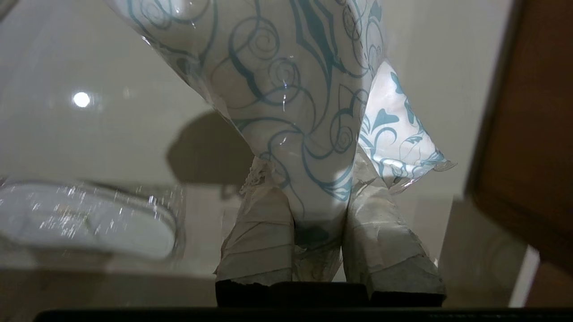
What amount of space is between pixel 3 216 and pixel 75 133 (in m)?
0.155

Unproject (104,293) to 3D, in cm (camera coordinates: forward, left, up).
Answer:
(49.1, 31.7, -22.7)

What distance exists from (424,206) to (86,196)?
51.7 centimetres

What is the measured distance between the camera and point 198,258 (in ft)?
1.564

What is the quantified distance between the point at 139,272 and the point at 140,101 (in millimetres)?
291

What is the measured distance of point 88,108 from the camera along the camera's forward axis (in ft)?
1.325

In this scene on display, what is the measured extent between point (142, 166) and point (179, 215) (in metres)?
0.094

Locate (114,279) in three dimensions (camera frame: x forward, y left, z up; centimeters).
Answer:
(49.0, 30.0, -20.2)

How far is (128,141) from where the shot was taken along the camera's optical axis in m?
0.423

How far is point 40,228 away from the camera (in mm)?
414

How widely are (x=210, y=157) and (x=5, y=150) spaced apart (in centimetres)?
31.1

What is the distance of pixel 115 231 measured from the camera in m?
0.422

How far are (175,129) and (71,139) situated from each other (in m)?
0.158

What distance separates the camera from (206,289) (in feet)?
1.612

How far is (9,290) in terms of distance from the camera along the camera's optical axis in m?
0.467

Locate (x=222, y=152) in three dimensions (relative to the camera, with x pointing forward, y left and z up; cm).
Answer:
(42.8, 9.7, 1.4)

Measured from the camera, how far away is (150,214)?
16.94 inches

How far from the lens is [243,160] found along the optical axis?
0.430 m
